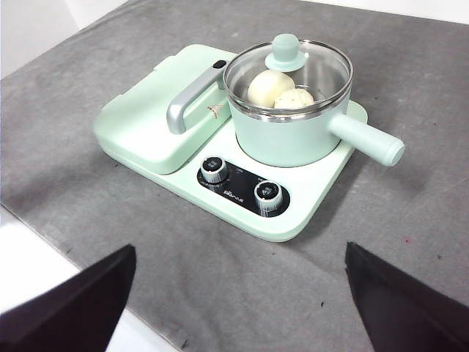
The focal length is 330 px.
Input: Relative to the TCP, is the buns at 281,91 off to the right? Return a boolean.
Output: true
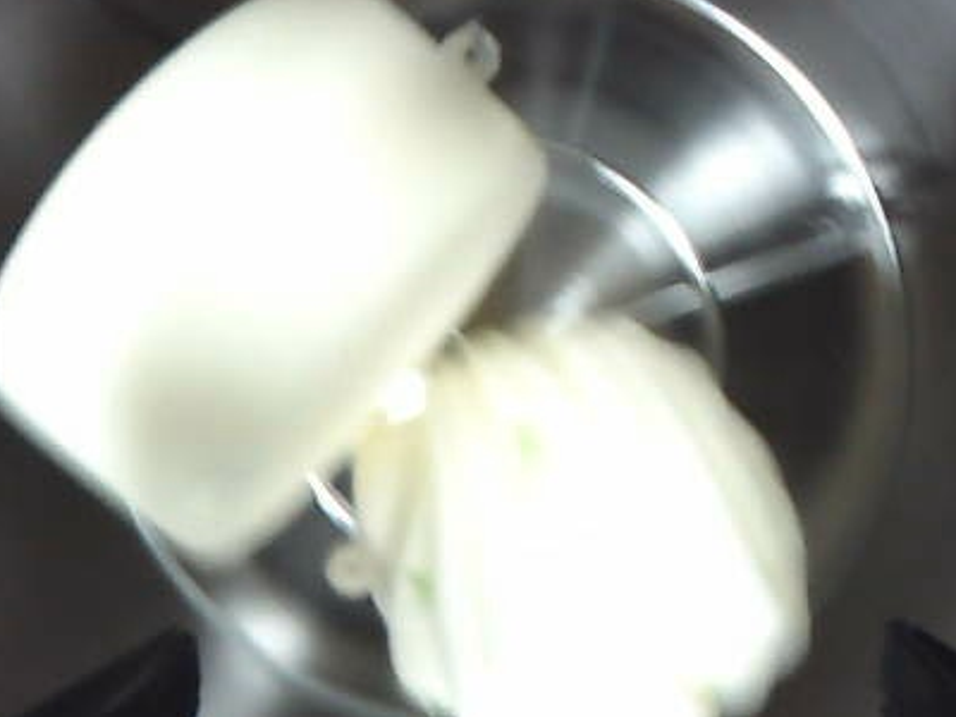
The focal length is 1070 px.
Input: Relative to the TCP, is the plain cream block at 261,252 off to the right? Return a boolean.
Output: false
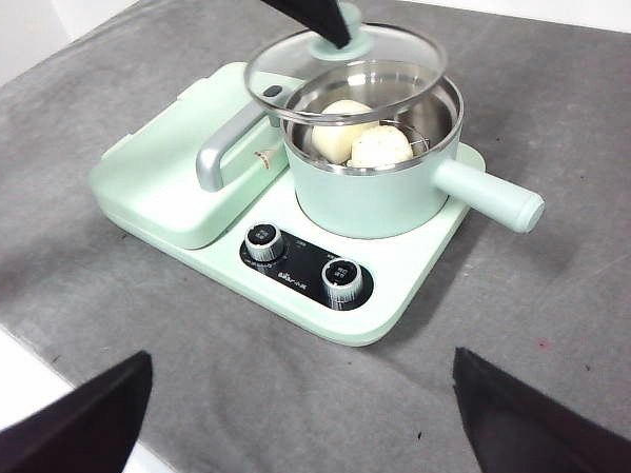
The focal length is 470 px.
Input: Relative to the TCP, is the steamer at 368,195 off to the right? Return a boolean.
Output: true
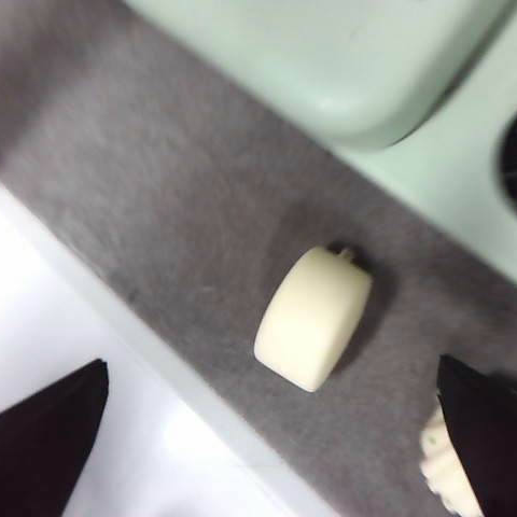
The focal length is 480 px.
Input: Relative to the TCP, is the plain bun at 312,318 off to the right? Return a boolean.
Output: true
